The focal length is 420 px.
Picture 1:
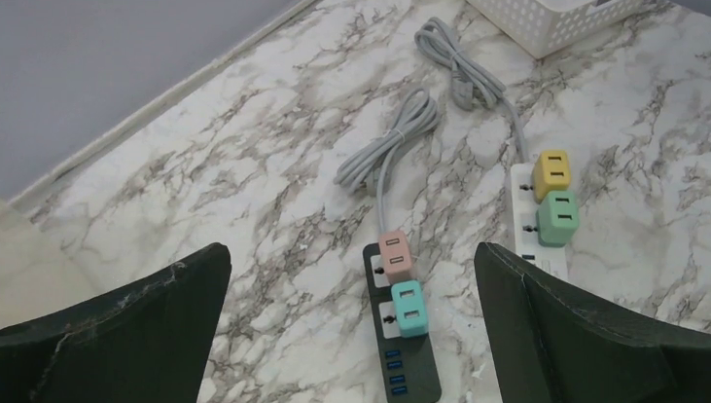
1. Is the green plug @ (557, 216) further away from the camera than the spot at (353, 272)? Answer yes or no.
No.
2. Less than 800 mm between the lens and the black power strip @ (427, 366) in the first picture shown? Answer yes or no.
Yes.
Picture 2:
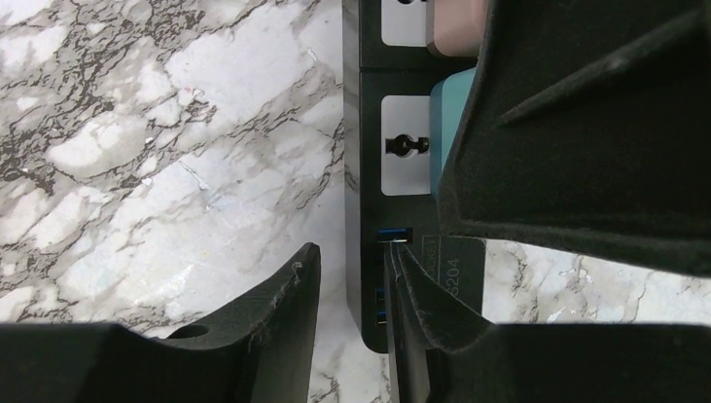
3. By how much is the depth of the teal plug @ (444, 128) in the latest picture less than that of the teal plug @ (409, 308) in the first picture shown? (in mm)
228 mm.
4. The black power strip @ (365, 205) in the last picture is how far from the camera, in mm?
149 mm.
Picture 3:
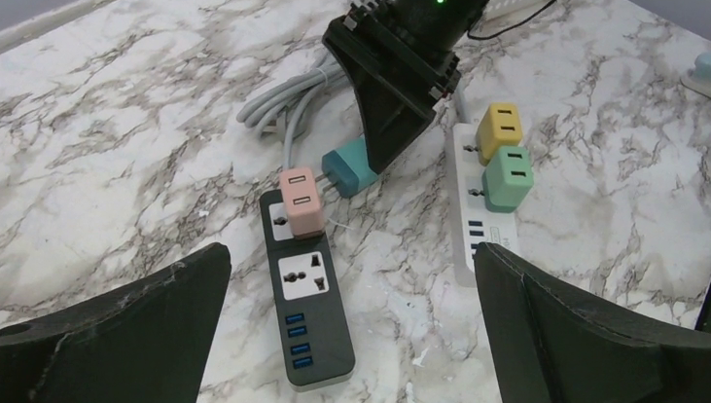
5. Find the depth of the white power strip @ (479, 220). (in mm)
360 mm.
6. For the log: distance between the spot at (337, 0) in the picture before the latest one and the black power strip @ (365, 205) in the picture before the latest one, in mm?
103 mm.
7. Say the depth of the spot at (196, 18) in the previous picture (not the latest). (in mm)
185 mm.
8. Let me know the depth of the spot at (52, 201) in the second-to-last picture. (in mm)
178 mm.
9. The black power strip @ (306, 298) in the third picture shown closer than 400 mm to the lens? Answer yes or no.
Yes.
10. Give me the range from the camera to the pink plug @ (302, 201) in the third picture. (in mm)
305 mm.
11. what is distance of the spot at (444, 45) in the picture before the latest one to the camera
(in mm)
131 mm.
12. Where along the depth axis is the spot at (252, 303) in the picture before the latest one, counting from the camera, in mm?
91 mm.
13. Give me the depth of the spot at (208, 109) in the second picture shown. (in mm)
185 mm.
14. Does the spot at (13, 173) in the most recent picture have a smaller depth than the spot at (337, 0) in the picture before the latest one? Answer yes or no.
No.
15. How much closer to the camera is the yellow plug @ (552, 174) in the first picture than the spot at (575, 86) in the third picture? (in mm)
98 mm.
